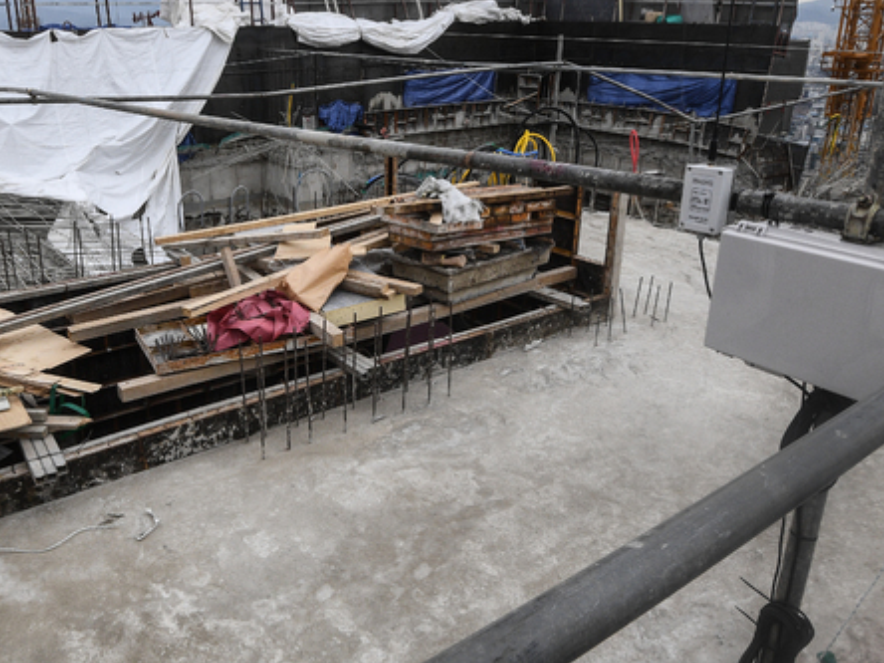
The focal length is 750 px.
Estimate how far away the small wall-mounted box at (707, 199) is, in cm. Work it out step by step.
Endpoints: (710, 164), (700, 234)
True size ≈ 28.3 cm
Size in pixels = sqrt((710 - 700)^2 + (234 - 164)^2) = 71 px
Depth = focal length * true size / size in pixels = 750 * 28.3 / 71 = 298.9 cm
